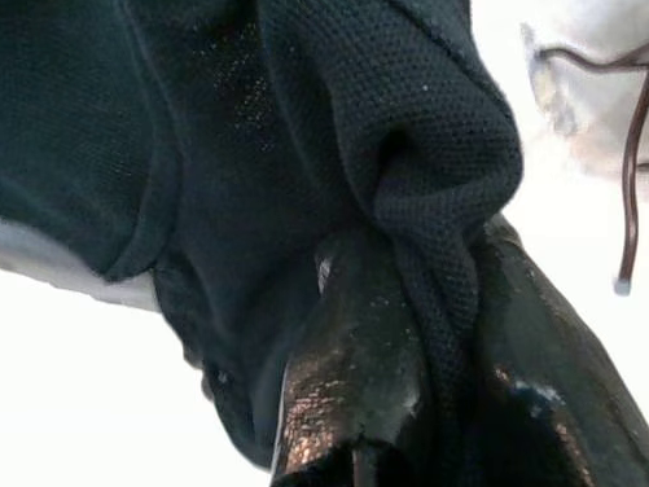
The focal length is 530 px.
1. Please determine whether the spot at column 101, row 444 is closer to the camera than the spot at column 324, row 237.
no
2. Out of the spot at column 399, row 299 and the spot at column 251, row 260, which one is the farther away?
spot at column 251, row 260
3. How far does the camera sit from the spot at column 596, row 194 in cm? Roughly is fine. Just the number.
101
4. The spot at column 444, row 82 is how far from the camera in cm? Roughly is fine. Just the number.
6
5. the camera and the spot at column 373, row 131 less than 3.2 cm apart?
no
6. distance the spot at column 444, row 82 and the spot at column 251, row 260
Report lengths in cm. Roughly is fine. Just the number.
7
